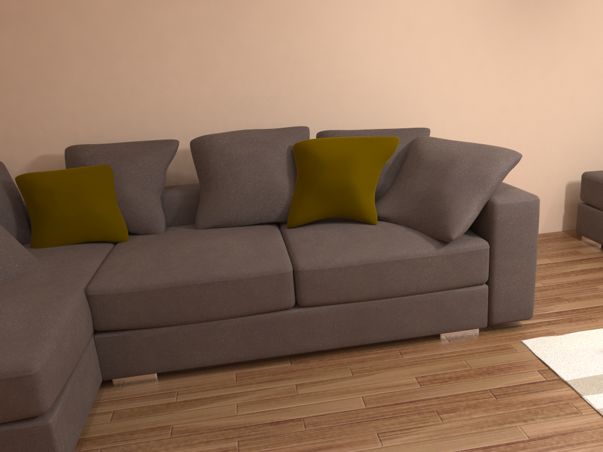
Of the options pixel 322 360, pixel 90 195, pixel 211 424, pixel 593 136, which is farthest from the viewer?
pixel 593 136

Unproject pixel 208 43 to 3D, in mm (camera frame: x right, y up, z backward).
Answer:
(-635, 1253, -3578)

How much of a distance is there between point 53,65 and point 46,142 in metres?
0.52

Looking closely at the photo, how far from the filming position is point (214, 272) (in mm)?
2529

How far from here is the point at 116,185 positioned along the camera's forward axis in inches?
126

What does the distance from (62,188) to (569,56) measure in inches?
145

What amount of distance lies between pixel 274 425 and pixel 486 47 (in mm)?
3074

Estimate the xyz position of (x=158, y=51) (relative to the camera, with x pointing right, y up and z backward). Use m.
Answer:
(-0.97, 1.19, -3.55)

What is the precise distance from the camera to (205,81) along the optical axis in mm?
3644

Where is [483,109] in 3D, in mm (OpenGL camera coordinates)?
(1387, 889, -3973)

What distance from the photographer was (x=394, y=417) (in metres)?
2.25

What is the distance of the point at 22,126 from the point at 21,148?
150 mm

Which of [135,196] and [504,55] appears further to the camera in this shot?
[504,55]

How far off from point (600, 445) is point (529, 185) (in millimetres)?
2589

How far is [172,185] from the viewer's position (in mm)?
3813

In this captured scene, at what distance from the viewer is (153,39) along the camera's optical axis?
352cm

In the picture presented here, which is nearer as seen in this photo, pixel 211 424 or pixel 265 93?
pixel 211 424

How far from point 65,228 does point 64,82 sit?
1126 millimetres

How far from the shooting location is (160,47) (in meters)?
3.54

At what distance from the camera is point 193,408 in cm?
241

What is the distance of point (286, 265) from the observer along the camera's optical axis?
2572 millimetres

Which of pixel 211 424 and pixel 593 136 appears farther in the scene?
pixel 593 136

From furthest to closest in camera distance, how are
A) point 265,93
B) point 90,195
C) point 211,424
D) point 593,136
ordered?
point 593,136 > point 265,93 > point 90,195 > point 211,424
